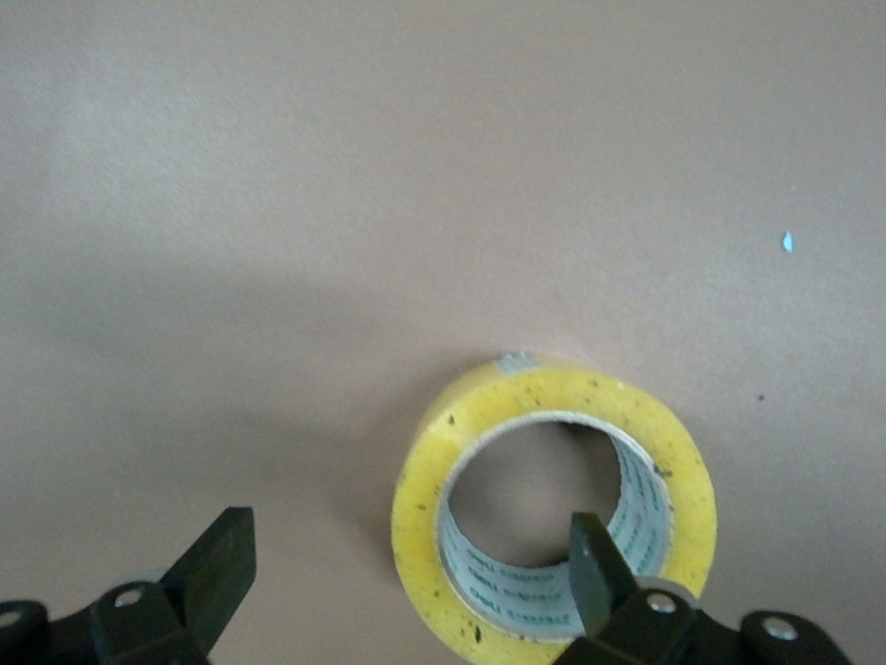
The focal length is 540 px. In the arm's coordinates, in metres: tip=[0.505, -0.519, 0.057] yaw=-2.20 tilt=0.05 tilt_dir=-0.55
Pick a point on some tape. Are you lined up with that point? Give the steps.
Tape: at (496, 613)
Going straight down, the gripper lands at: (417, 520)
Error right in the picture ~ 0.027 m
Error up in the picture ~ -0.037 m
Picture right, in the arm's axes = (cos(yaw), sin(yaw)) = (cos(-2.20), sin(-2.20)) = (-0.589, -0.808)
Picture up, in the arm's axes = (-sin(yaw), cos(yaw)) = (0.808, -0.589)
Move = error right * picture right + error up * picture up = 0.027 * (-0.589, -0.808) + (-0.037) * (0.808, -0.589) = (-0.046, 0.000) m
Goal = tip + move = (0.505, -0.519) + (-0.046, 0.000) = (0.459, -0.519) m
Length of the move = sqrt((-0.046)**2 + 0.000**2) = 0.046 m
Lined up (within 0.02 m)? 0.046 >= 0.02, so no
